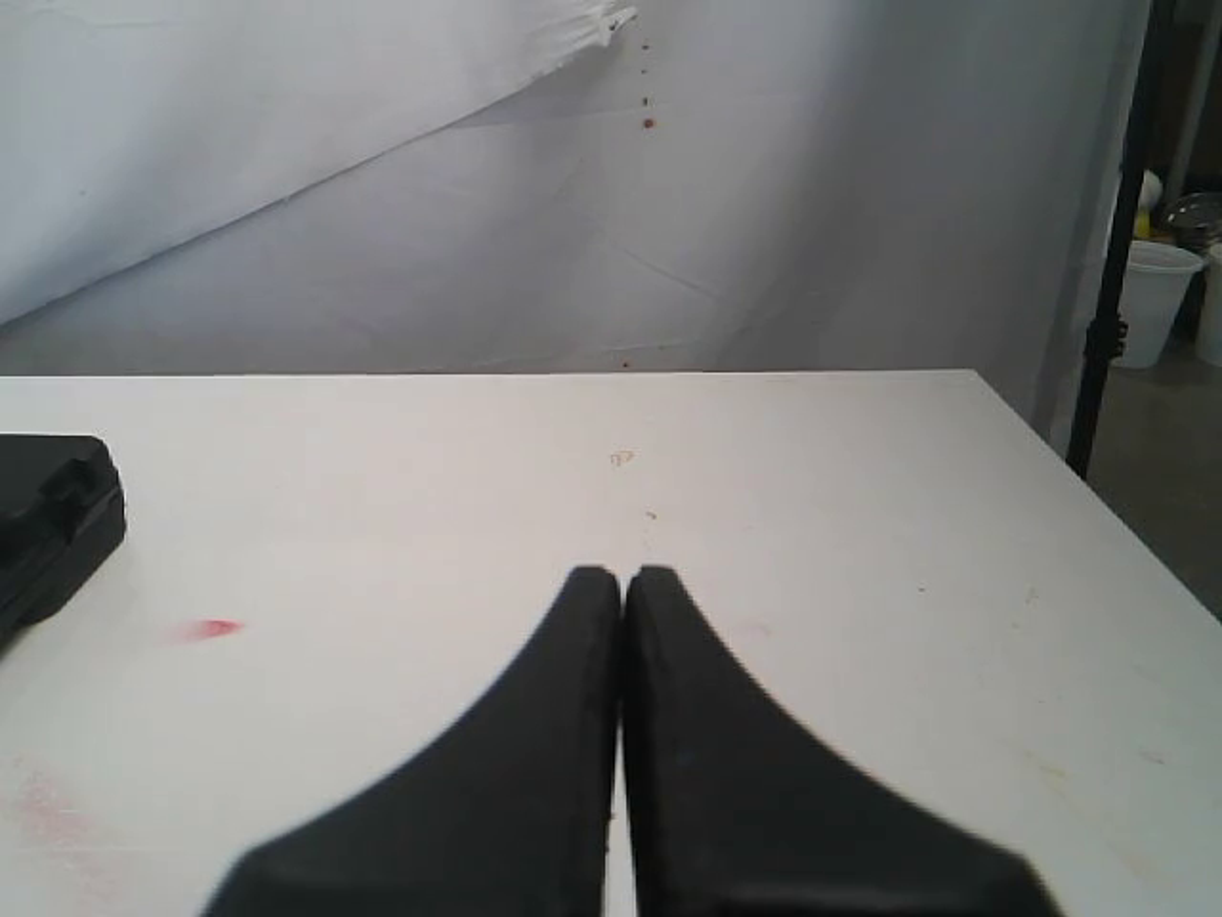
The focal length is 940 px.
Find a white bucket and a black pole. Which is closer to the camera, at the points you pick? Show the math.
White bucket: at (1159, 268), depth ≈ 261.7 cm
Black pole: at (1104, 335), depth ≈ 95.5 cm
Compare the depths: 95.5 < 261.7
Closer: black pole
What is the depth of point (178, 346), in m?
0.980
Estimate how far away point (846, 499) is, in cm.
55.2
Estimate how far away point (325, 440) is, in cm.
60.3
